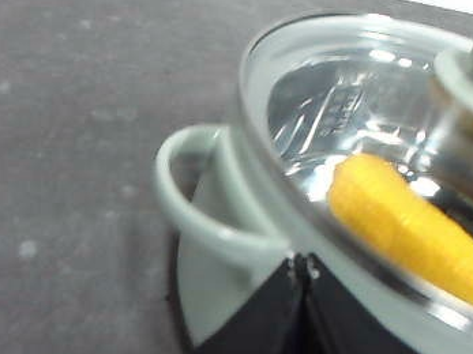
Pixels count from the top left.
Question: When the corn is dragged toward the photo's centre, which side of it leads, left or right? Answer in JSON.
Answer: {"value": "left"}

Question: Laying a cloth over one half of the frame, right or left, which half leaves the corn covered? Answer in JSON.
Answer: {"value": "right"}

